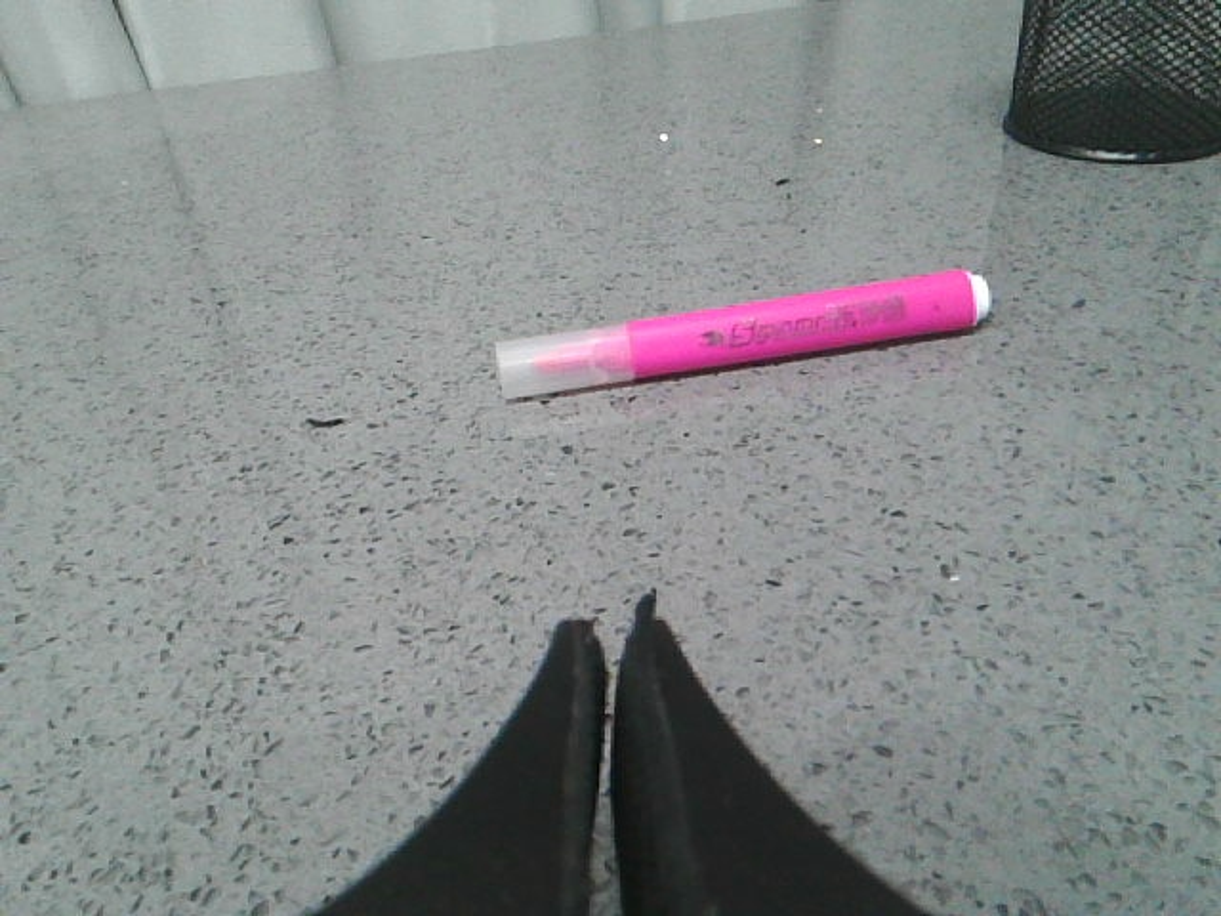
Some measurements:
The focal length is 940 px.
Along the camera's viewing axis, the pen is 10 inches out.
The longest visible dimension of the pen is 5 inches.
